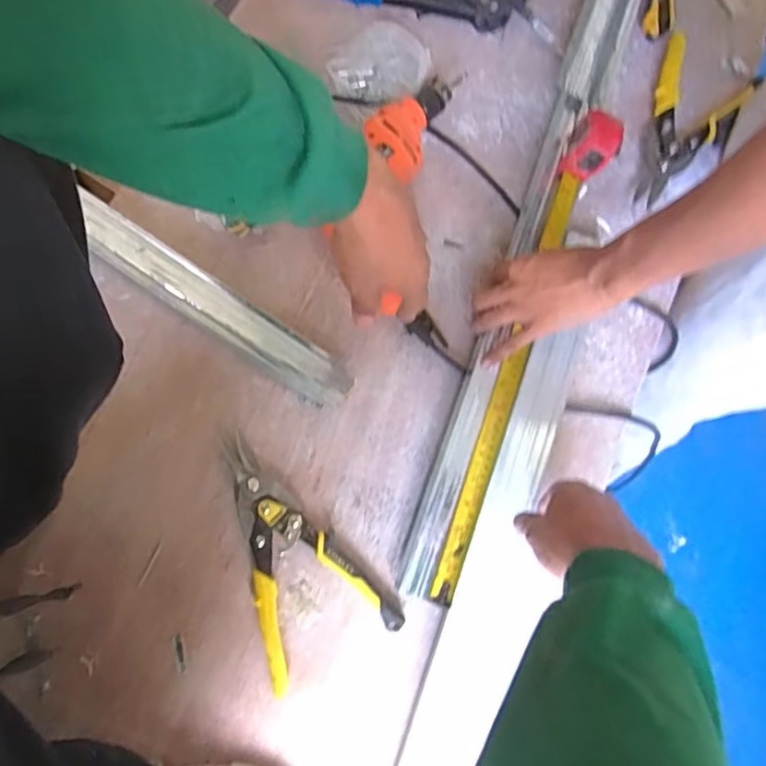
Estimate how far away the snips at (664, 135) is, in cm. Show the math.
Endpoints: (678, 31), (646, 208)
Physical size ≈ 21.0 cm
Size in the image = √((678 - 646)² + (208 - 31)²) = 180 px
Focal length ≈ 640 px
Depth = focal length × physical size / size in the image = 640 × 21.0 / 180 = 74.7 cm
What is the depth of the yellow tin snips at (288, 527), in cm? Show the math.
Endpoints: (231, 437), (287, 692)
Physical size ≈ 25.4 cm
Size in the image = √((287 - 231)² + (692 - 437)²) = 261 px
Depth = focal length × physical size / size in the image = 640 × 25.4 / 261 = 62.3 cm
